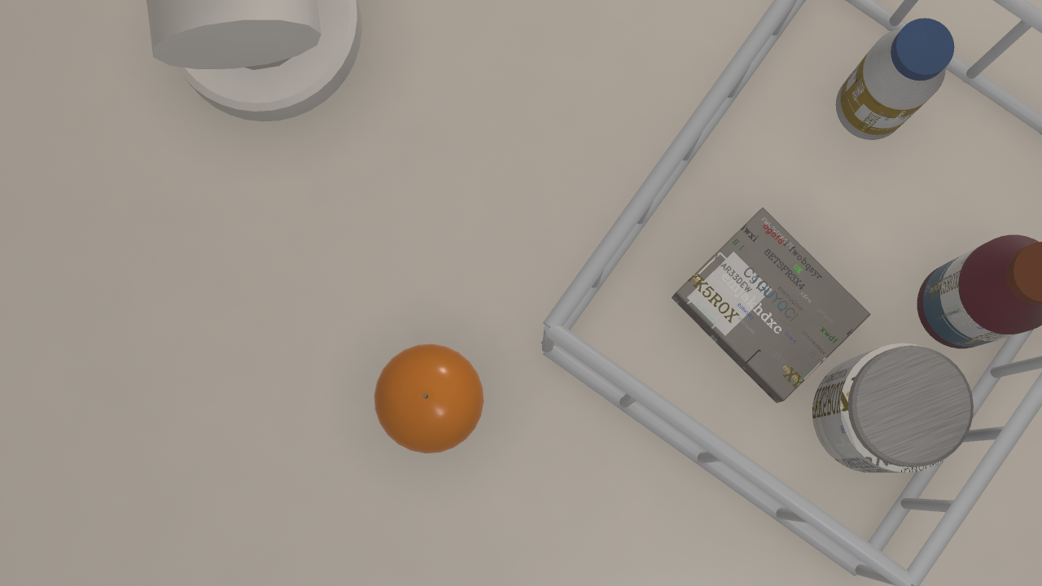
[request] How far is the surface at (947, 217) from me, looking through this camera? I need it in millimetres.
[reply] 972
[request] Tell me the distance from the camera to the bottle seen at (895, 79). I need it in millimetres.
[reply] 868
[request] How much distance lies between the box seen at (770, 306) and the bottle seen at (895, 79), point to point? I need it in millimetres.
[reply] 149
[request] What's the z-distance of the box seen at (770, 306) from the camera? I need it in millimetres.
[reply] 935
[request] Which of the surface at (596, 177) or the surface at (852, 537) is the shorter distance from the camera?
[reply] surface at (852, 537)
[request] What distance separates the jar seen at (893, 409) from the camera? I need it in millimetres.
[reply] 847
